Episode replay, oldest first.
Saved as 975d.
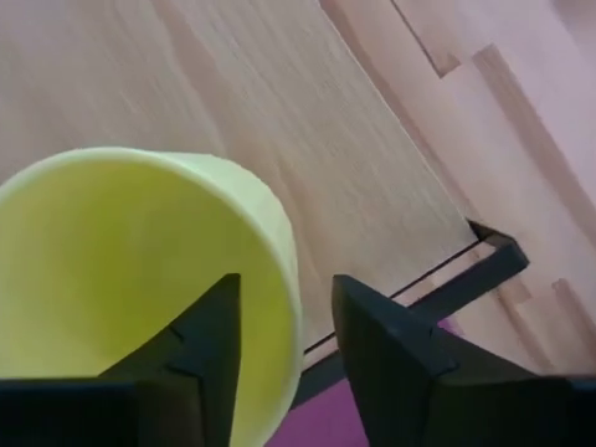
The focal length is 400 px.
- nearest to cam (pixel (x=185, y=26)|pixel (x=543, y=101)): Pixel (x=185, y=26).
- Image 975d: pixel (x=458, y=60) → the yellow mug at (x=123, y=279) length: 28.8 cm.
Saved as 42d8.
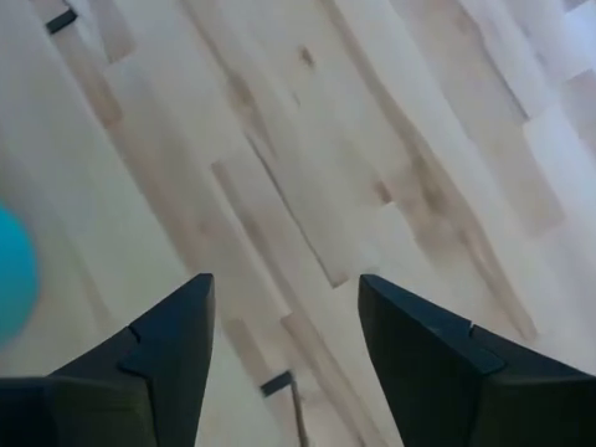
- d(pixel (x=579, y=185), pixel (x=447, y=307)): 16.7 cm.
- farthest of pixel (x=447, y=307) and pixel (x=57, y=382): Pixel (x=447, y=307).
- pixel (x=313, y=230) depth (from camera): 38.2 cm.
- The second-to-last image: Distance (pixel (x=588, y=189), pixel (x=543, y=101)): 7.7 cm.
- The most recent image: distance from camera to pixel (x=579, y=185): 40.0 cm.
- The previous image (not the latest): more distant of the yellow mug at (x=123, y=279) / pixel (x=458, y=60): Pixel (x=458, y=60).
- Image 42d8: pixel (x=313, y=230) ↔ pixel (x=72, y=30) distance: 29.8 cm.
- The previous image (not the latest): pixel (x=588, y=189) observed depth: 32.8 cm.
